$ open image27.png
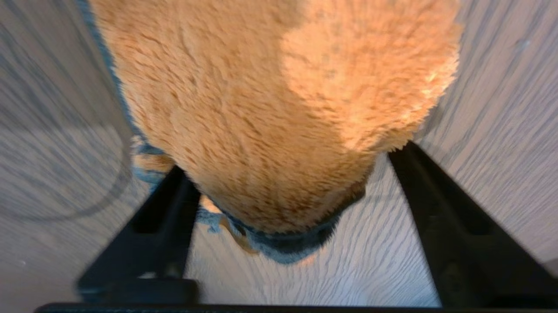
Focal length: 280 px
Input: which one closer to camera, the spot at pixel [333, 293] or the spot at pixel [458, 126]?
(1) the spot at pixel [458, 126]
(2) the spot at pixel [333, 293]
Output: 1
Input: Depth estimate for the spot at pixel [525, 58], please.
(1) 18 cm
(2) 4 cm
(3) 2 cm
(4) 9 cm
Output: 4
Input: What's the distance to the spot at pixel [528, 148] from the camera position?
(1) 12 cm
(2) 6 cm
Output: 1
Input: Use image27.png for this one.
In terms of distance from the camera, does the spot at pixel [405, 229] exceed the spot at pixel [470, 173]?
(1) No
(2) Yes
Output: 2
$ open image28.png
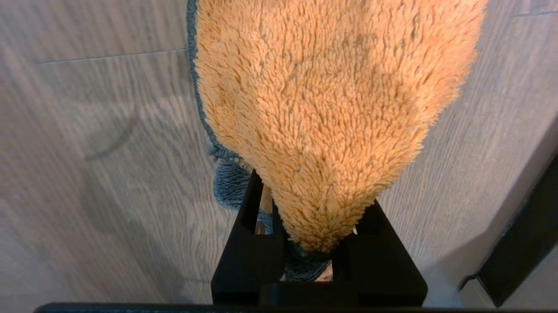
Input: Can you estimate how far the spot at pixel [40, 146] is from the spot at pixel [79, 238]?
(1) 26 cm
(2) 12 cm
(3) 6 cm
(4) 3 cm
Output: 2
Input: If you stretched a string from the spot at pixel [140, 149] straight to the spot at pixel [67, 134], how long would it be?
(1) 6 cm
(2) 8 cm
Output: 1
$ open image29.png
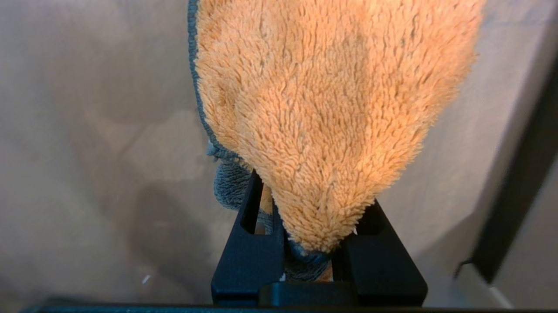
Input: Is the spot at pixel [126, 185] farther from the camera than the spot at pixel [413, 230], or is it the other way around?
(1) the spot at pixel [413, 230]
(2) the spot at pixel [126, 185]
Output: 1
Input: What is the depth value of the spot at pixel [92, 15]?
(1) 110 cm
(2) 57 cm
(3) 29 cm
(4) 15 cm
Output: 3
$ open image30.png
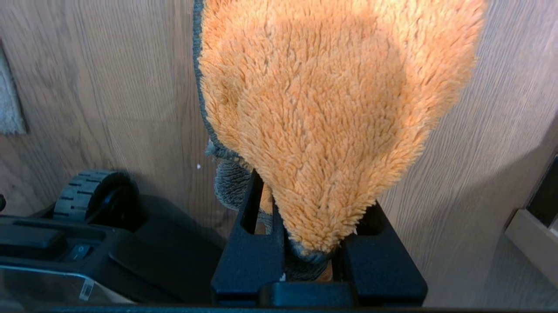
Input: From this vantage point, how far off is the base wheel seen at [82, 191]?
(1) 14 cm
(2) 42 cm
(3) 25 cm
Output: 2
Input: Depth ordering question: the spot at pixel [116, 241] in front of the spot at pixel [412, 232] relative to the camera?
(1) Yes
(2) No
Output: 1
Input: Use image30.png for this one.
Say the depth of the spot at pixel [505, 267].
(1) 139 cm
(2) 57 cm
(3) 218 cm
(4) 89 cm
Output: 2
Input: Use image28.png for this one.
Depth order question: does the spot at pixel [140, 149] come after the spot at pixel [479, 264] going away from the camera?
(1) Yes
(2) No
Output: 2
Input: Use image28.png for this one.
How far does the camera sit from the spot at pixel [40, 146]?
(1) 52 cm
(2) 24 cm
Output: 2
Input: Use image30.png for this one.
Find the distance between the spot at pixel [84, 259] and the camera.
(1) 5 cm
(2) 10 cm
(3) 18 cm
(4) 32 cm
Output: 4
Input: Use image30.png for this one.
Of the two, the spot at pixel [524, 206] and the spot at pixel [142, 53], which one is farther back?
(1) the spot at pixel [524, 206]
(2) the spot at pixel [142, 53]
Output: 1
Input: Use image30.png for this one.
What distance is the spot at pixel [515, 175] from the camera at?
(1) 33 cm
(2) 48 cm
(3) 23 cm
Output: 2
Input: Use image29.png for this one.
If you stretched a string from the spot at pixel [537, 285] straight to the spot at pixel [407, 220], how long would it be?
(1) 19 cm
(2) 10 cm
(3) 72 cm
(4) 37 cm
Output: 1
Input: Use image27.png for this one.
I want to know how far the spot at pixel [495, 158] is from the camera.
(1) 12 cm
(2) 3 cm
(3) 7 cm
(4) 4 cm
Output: 1
